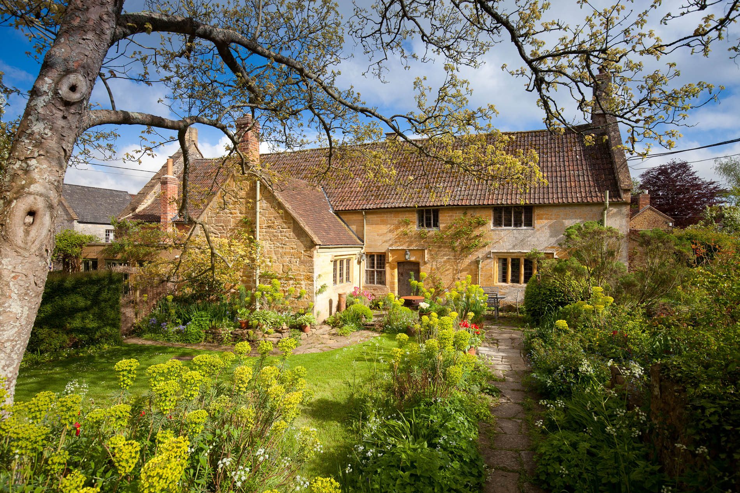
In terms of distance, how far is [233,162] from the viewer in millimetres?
8664

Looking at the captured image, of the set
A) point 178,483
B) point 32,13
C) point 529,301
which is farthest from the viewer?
point 529,301

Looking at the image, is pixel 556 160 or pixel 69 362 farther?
pixel 556 160

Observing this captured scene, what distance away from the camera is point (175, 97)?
7.88m

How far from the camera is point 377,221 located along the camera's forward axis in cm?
1880

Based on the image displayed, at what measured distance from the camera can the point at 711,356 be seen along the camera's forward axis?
350 centimetres

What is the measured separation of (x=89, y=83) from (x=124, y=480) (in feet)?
14.9

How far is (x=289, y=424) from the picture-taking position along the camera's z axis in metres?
4.34

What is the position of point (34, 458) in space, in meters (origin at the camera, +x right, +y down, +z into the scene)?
(-2.46, 1.55, 2.59)

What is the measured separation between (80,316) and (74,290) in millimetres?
829

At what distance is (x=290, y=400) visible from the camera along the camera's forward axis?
130 inches

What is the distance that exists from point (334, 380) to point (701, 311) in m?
6.54

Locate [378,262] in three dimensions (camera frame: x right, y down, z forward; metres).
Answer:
(0.45, 0.89, 19.11)

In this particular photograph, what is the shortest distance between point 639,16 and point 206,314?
44.6ft

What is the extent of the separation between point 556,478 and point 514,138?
706 inches

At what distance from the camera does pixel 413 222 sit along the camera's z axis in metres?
18.3

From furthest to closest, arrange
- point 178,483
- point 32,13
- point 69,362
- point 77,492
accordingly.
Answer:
1. point 69,362
2. point 32,13
3. point 178,483
4. point 77,492

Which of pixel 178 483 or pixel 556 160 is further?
pixel 556 160

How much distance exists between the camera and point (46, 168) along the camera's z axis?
3.98 meters

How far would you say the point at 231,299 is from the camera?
1337cm

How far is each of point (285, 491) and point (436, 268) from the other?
15022 mm

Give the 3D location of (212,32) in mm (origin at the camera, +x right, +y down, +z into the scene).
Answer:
(-2806, -3815, 6277)

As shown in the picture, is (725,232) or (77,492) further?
(725,232)
